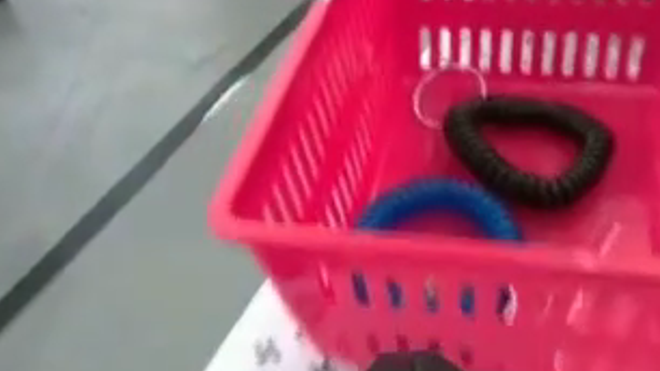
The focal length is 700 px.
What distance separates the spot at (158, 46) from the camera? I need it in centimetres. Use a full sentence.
The depth of the spot at (158, 46) is 233.4 centimetres.
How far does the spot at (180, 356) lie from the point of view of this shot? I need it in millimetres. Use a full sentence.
From the viewpoint of this photo, the spot at (180, 356) is 1368 millimetres away.
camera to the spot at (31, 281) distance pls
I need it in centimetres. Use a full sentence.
The spot at (31, 281) lies at roughly 158.9 centimetres from the camera.
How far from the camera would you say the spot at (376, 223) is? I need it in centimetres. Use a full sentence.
The depth of the spot at (376, 223) is 19.2 centimetres.
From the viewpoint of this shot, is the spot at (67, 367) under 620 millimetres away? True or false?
false
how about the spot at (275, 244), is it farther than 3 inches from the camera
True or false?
true
